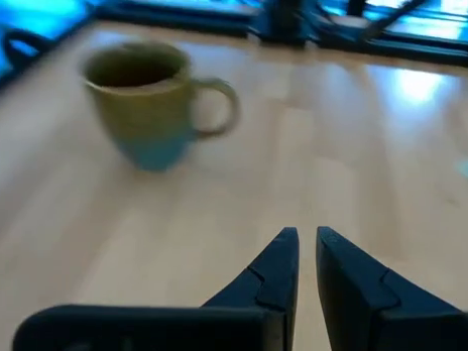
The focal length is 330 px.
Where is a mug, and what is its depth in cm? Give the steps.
Pixel: (118, 80)
Endpoints: (129, 42), (189, 142)
Apparent span = sqrt((189 - 129)^2 + (142 - 42)^2) = 117 px
True span: about 11.8 cm
Distance = focal length * true span / apparent span = 330 * 11.8 / 117 = 33.3 cm
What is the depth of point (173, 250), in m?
0.30
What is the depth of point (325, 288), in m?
0.09
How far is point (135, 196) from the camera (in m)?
0.34
